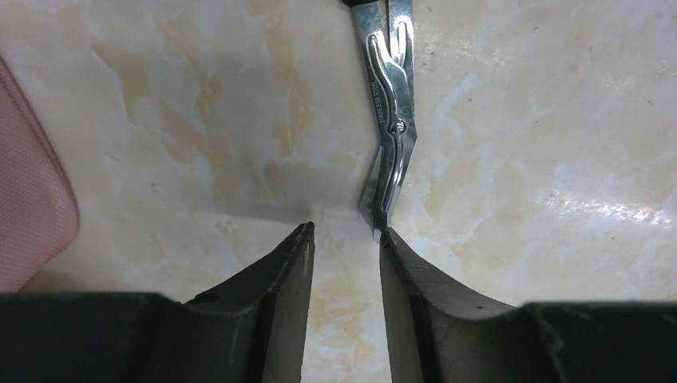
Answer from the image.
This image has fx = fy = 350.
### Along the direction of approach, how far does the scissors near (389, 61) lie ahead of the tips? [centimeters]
around 3.3 centimeters

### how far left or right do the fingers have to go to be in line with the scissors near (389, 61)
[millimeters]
right: 16 millimeters

